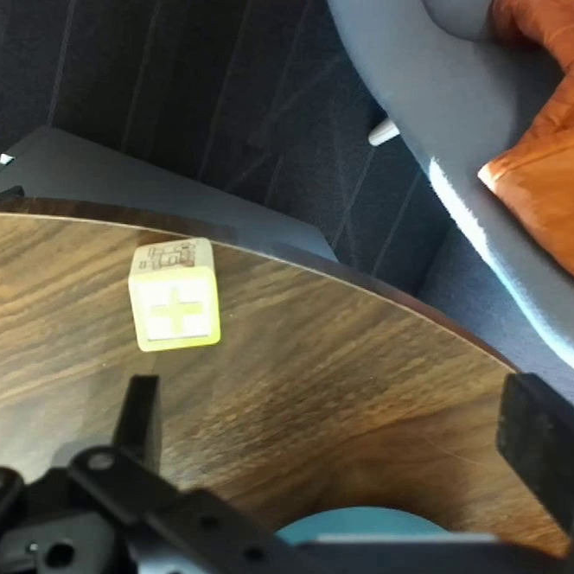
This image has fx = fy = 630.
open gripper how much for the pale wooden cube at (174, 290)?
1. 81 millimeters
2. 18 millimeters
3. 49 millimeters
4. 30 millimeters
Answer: 4.
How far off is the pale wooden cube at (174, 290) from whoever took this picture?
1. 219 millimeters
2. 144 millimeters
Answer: 1.
